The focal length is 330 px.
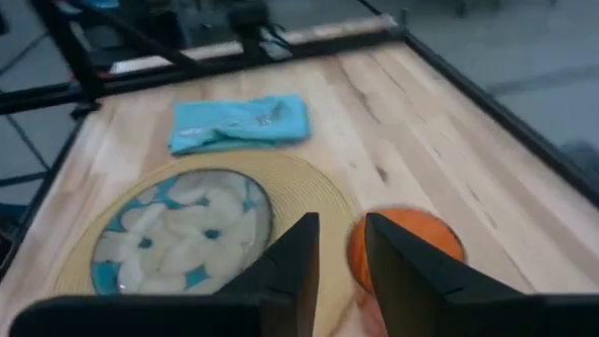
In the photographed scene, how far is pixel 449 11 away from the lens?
10.458 ft

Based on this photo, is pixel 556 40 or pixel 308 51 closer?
pixel 308 51

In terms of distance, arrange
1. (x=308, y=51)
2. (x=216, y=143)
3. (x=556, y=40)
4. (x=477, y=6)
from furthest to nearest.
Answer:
(x=477, y=6)
(x=556, y=40)
(x=308, y=51)
(x=216, y=143)

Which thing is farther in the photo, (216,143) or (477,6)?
(477,6)

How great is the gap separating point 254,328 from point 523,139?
57.2cm

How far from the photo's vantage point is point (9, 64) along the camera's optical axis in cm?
281.9

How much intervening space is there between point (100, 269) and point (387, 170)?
384 millimetres

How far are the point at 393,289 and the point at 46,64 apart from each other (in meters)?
3.570

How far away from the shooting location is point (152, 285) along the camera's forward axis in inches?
14.14

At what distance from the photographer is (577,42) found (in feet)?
8.018

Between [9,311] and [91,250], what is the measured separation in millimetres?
93

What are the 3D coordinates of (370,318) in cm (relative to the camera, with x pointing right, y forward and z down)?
(7.1, 32.2, 14.9)

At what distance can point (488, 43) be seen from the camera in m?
2.585

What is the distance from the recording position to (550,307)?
34mm

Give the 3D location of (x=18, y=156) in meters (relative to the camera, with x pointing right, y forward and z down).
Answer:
(-1.780, 2.106, -0.074)

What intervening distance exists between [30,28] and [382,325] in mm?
4557

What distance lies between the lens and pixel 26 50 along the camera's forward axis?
9.592 feet

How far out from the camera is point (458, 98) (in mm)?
595

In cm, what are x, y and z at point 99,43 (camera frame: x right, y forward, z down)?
(-140.6, 231.9, -87.5)

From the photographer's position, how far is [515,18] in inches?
114.16

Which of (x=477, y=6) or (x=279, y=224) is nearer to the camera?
(x=279, y=224)

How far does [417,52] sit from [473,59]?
2.055 m

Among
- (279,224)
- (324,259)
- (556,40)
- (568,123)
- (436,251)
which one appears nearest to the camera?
(436,251)
